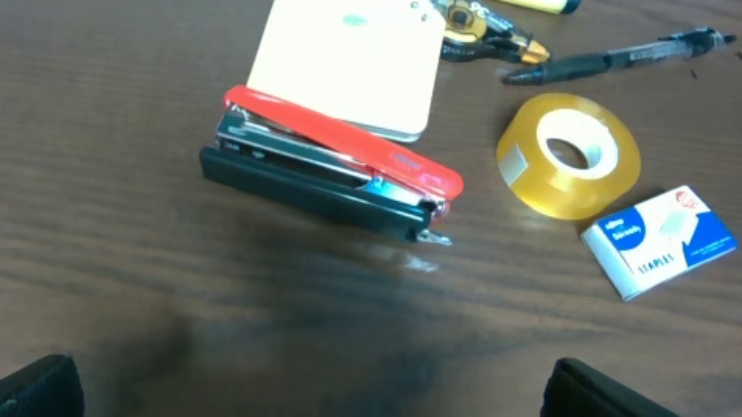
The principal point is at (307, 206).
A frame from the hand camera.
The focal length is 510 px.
What are the components, in cm, of the vector that starts at the fingertips and ends at the stapler? Use camera axes x right, y up, z backward.
=> [-0.7, 5.4, -10.3]
Could you work out the 3D offset from the gripper's fingertips to the tape roll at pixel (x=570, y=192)? Three numbers please, in cm, along the camera axes: x right, y up, z backward.
=> [10.7, 3.9, -11.0]
